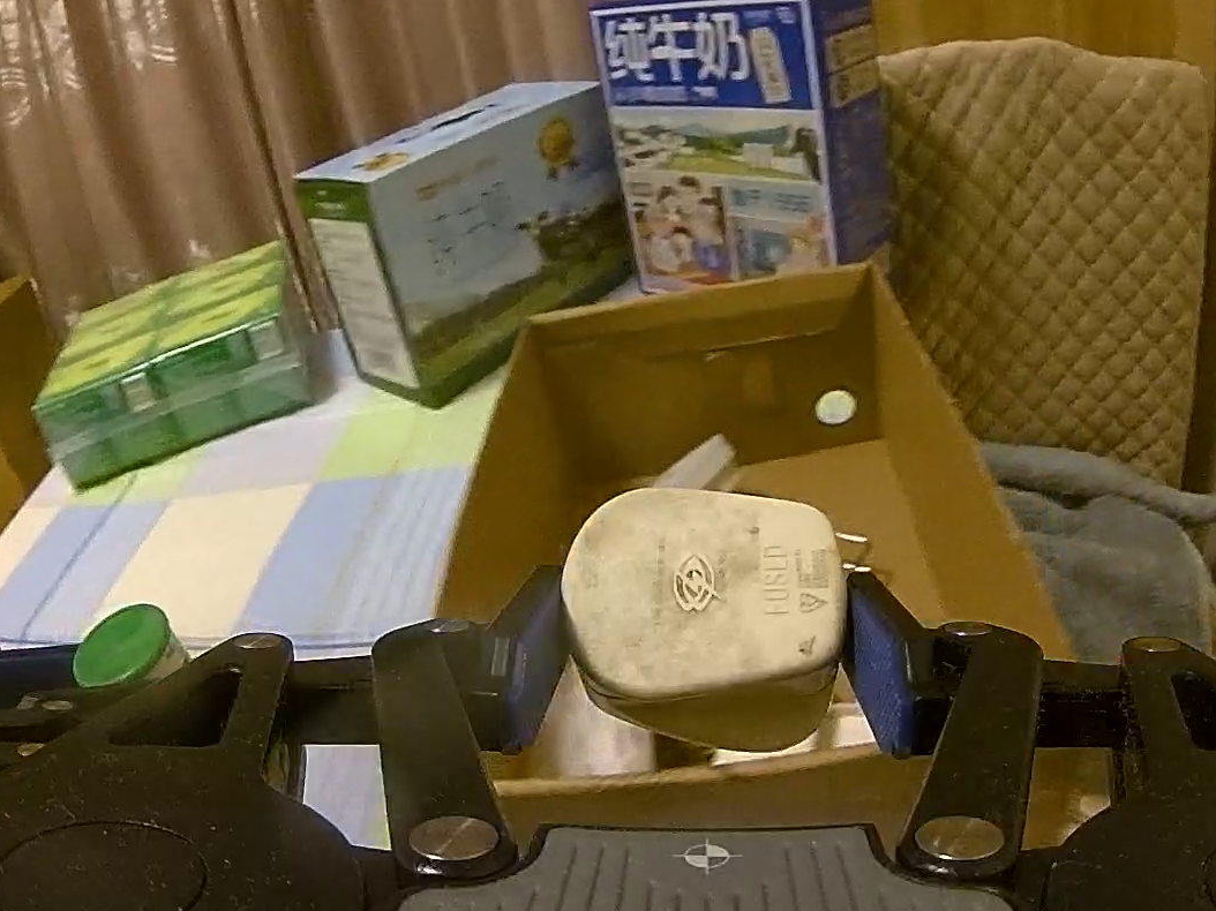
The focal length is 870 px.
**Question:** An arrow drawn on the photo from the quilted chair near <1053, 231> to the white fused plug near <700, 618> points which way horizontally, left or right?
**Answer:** Left

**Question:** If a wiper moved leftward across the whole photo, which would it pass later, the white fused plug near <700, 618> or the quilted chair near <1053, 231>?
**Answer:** The white fused plug

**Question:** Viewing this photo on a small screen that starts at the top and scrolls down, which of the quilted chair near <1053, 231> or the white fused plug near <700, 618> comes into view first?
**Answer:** The quilted chair

